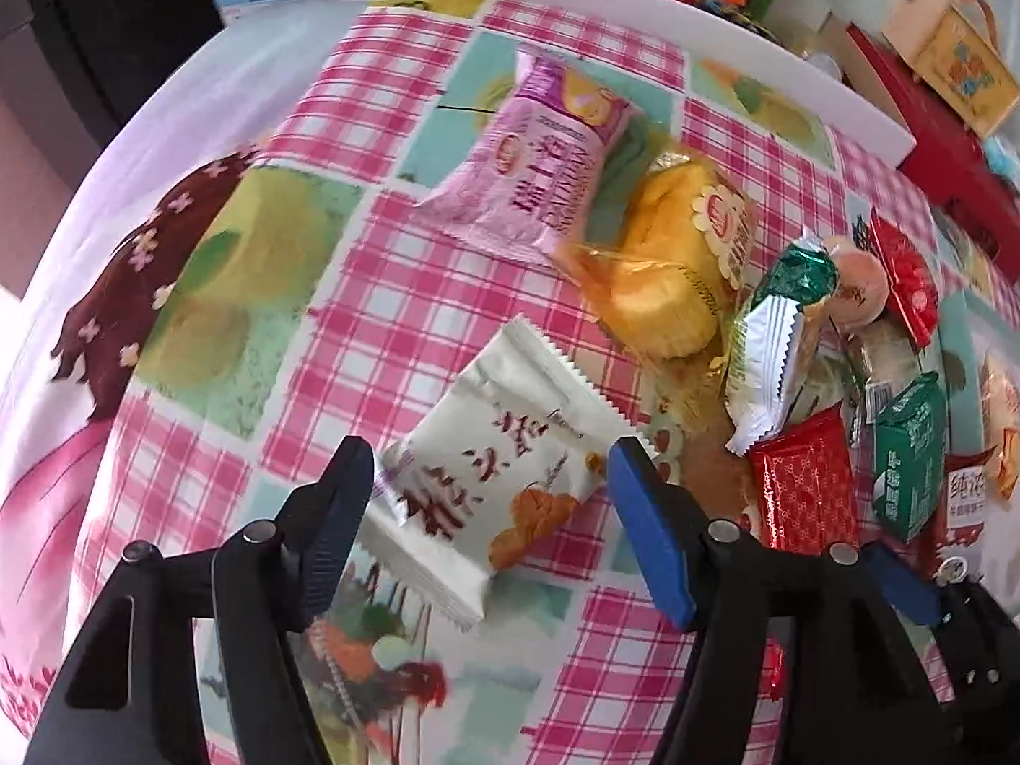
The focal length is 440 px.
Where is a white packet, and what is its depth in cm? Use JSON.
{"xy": [490, 470], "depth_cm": 12.5}
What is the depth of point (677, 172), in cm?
14.9
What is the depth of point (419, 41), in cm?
20.6
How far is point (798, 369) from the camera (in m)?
0.118
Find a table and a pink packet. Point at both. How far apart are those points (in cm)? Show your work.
Table: at (375, 283), depth ≈ 16.6 cm
Pink packet: at (533, 160), depth ≈ 15.2 cm
Offset in the image plane ≈ 7.4 cm
Depth offset = 16.6 - 15.2 = 1.4 cm
Total distance = √(offset in the image plane² + depth offset²) = √(7.4² + 1.4²) = 7.5 cm
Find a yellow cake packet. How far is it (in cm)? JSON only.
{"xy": [678, 261], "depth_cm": 12.0}
